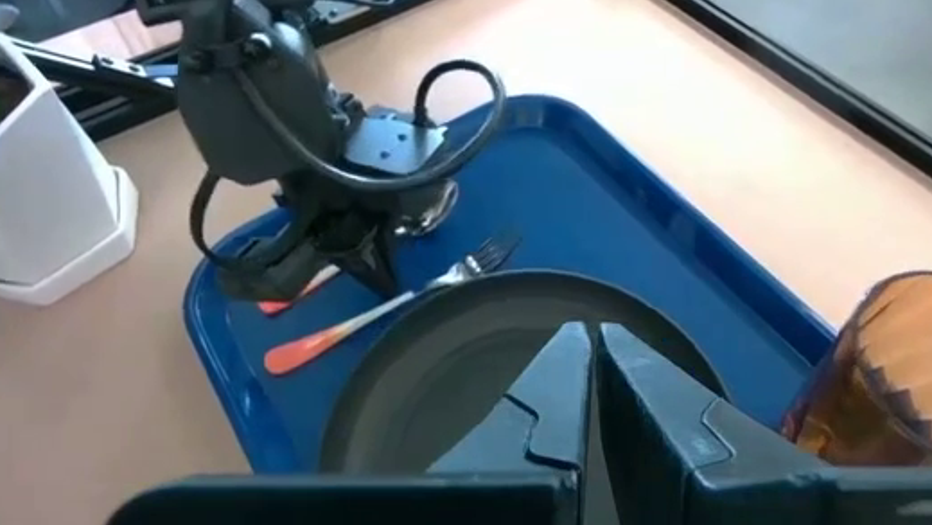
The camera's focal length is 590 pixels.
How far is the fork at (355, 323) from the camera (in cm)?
43.3
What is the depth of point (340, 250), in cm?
36.4
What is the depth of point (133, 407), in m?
0.400
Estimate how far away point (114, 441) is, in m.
0.388
